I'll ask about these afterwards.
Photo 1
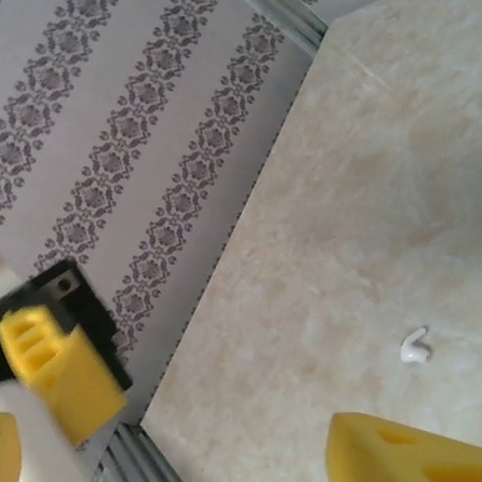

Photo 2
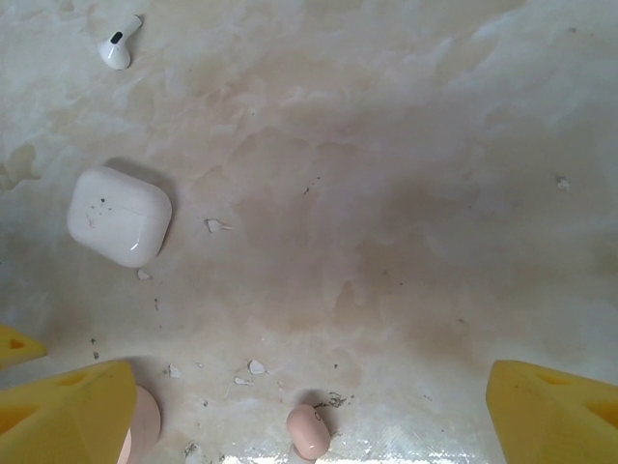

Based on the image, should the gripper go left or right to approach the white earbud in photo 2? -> left
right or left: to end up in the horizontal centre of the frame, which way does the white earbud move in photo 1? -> left
